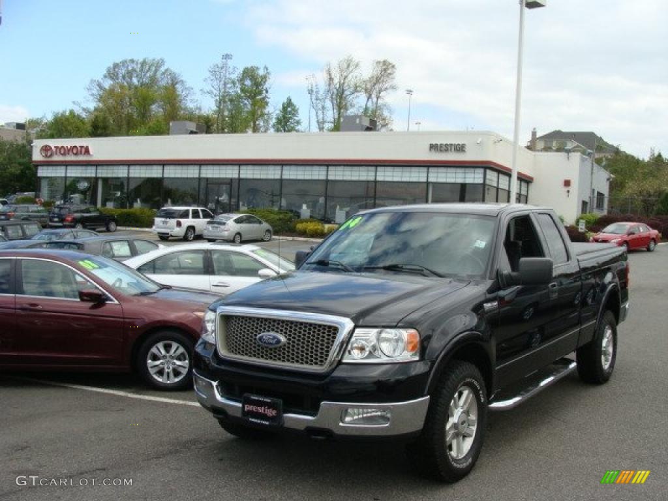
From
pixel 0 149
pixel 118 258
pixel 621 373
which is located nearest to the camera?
pixel 621 373

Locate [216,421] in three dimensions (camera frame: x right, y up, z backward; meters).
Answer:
(-1.02, -1.47, -5.79)

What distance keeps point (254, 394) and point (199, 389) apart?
57 centimetres

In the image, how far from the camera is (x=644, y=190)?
199 ft

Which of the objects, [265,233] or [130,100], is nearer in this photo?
[265,233]

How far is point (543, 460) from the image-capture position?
491 centimetres

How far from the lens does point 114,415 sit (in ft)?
19.7

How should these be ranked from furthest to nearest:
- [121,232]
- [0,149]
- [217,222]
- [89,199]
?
1. [0,149]
2. [89,199]
3. [121,232]
4. [217,222]

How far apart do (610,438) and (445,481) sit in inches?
74.0

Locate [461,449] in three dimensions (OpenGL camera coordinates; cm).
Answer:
(85, -133, -447)

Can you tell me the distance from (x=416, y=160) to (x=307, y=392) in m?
32.4

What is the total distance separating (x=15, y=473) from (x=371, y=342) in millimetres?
2642

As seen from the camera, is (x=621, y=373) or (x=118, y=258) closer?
(x=621, y=373)

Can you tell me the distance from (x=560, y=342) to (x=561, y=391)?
1195 mm

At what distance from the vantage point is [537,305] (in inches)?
217

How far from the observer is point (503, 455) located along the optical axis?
16.4 feet

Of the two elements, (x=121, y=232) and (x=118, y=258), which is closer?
(x=118, y=258)

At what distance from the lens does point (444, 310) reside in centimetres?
433

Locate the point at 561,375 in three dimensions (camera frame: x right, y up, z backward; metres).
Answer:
(2.09, -1.15, -6.16)

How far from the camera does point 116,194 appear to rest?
45.6m

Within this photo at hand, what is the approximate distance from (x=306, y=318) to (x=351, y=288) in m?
0.54

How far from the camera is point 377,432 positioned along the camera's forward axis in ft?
13.0

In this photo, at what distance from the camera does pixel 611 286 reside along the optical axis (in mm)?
7406
